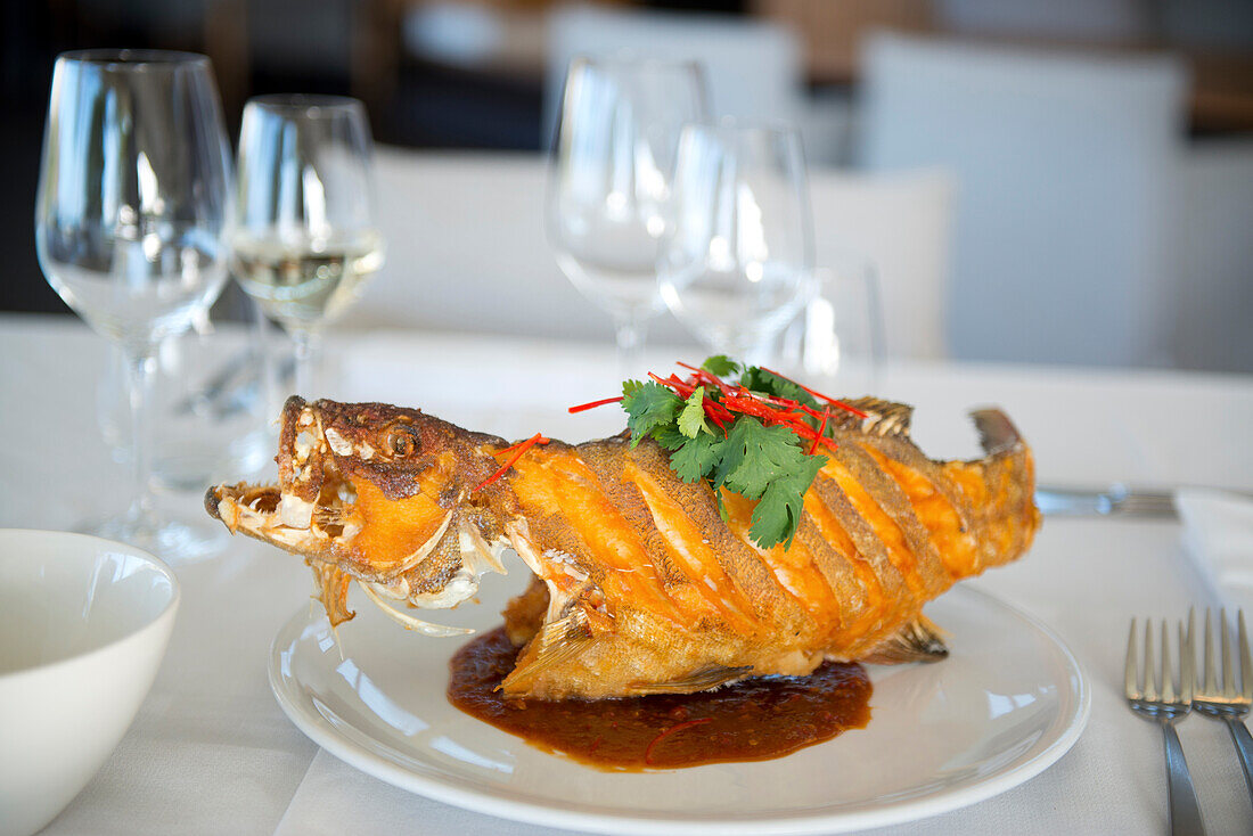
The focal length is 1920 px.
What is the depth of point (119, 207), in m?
0.803
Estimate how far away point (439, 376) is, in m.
1.108
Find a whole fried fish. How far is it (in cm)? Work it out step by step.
Location: (638, 541)
Endpoints: (205, 503), (1020, 554)
Apparent size = √((1020 − 205)² + (554 − 503)²) = 817 px
True size ≈ 28.3 cm
Distance from the camera = focal length × true size ÷ apparent size = 1920 × 28.3 ÷ 817 = 66.5 cm
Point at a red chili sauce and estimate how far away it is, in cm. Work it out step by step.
Location: (663, 714)
Endpoints: (449, 699), (866, 722)
Apparent size = √((866 − 449)² + (722 − 699)²) = 418 px
True size ≈ 14.5 cm
Distance from the camera = focal length × true size ÷ apparent size = 1920 × 14.5 ÷ 418 = 66.6 cm
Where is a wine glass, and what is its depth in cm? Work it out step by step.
Location: (137, 227)
Endpoints: (125, 50), (160, 554)
Apparent size = √((160 − 125)² + (554 − 50)²) = 505 px
True size ≈ 21.3 cm
Distance from the camera = focal length × true size ÷ apparent size = 1920 × 21.3 ÷ 505 = 81.0 cm
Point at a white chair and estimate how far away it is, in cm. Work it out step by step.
Location: (527, 294)
Endpoints: (387, 248), (943, 253)
Apparent size = √((943 − 387)² + (253 − 248)²) = 556 px
True size ≈ 42.7 cm
Distance from the camera = focal length × true size ÷ apparent size = 1920 × 42.7 ÷ 556 = 147.5 cm
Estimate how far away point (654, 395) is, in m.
0.672
